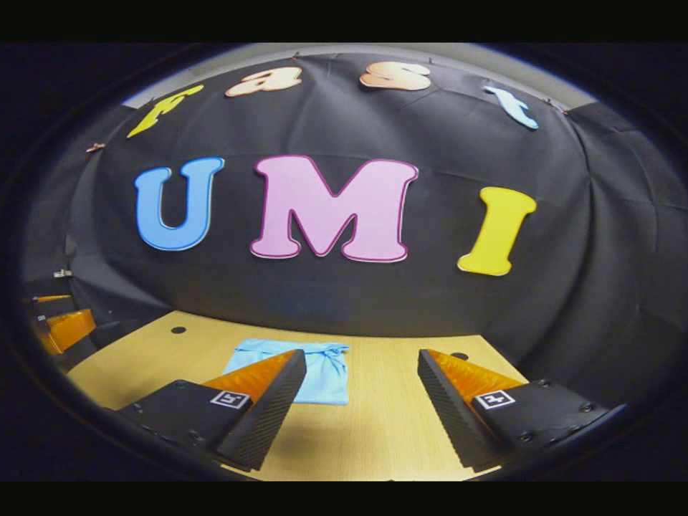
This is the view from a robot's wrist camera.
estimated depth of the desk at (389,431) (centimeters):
27.2
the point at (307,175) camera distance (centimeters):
43.9
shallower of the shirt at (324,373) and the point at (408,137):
point at (408,137)
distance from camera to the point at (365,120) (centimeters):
38.2
